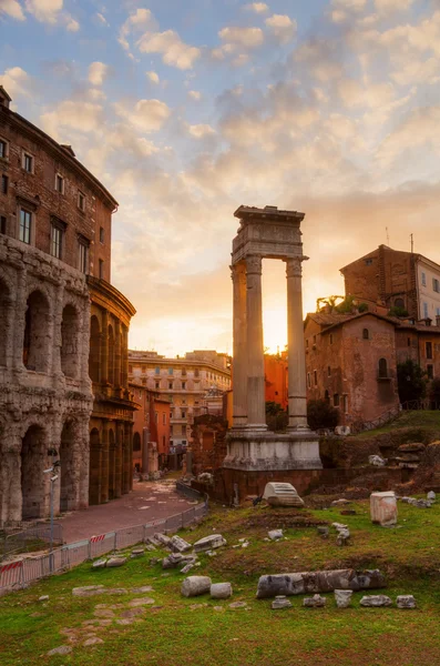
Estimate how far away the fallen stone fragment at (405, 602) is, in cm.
1071.1
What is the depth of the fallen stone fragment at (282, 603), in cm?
1096.1
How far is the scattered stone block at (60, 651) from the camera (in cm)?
954.7
